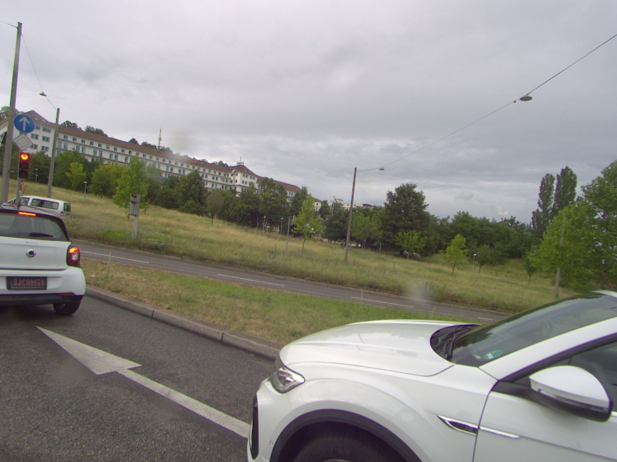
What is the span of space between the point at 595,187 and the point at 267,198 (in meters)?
59.3

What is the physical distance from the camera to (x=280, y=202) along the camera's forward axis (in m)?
79.6

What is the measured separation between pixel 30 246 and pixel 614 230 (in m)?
32.7

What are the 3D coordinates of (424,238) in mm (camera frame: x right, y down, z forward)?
(21024, 1239, 69856)

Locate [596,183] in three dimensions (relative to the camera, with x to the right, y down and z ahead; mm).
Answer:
(20789, -3324, 28443)

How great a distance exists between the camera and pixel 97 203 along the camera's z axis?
62043 mm

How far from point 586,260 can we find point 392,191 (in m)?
50.5

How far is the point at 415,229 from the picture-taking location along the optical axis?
252 feet

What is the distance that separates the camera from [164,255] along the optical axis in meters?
20.1

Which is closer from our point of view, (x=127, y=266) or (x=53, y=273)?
(x=53, y=273)

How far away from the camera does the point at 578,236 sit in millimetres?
27492

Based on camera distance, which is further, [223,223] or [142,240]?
[223,223]

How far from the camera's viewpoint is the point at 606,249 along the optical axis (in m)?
25.1

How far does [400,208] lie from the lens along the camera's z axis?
7677cm

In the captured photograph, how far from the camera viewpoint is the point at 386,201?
80017mm

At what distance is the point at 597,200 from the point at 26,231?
3286 cm

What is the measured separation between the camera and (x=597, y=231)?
2594 cm

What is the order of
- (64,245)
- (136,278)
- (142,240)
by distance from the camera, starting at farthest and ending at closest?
(142,240) > (136,278) > (64,245)

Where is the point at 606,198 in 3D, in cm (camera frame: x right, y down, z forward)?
(2026, -211, 2682)

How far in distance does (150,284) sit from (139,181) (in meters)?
38.0

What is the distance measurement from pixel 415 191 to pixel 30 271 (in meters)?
76.9

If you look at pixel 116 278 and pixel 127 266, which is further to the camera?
pixel 127 266

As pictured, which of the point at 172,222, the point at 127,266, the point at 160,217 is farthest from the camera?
the point at 160,217
